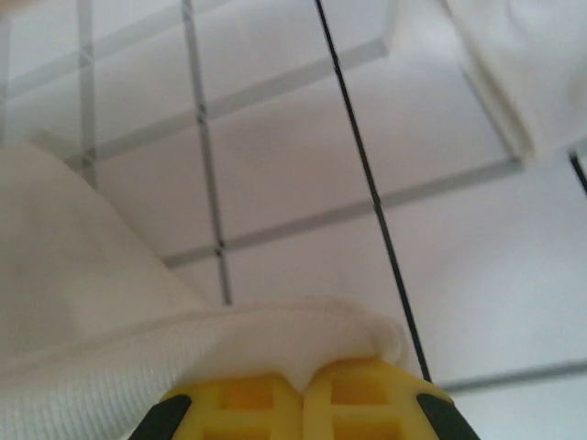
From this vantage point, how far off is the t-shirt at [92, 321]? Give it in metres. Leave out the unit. 0.232
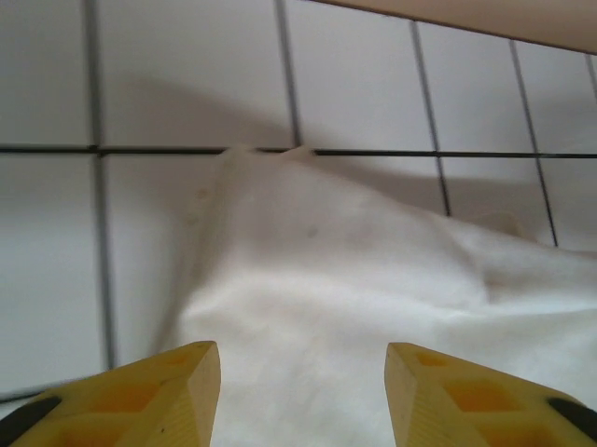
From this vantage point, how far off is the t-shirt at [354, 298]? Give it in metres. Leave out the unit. 0.164
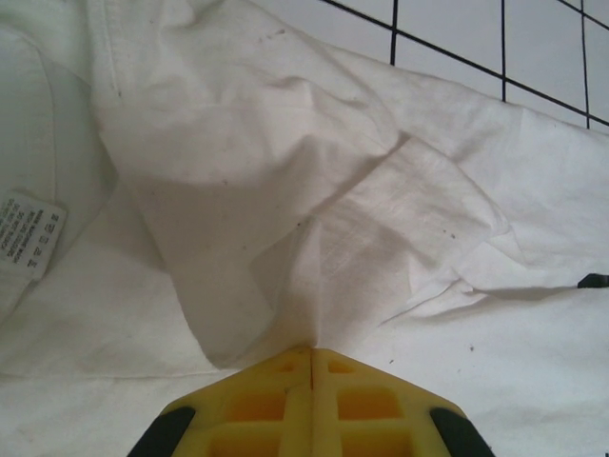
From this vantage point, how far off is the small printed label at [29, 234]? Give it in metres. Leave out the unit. 0.147
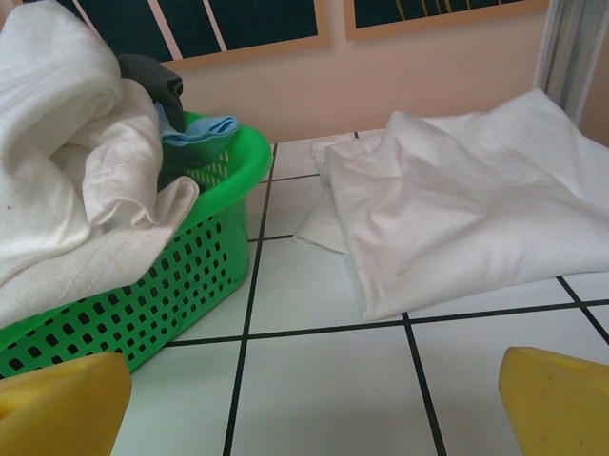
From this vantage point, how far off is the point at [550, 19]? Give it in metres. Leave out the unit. 0.409
